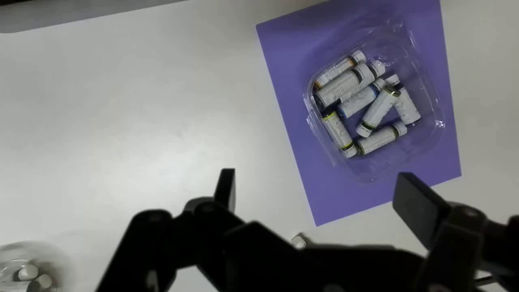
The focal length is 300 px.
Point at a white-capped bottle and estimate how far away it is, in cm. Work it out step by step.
Location: (386, 135)
Endpoints: (358, 148), (405, 126)
Size in the image = sqrt((405 - 358)^2 + (148 - 126)^2) = 52 px
True size ≈ 7.7 cm
Distance from the camera = focal length * true size / size in the image = 300 * 7.7 / 52 = 44.4 cm
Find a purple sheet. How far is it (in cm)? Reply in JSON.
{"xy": [292, 33], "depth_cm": 41.2}
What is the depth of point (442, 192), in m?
0.508
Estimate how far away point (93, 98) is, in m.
0.407
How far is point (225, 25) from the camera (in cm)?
40.1
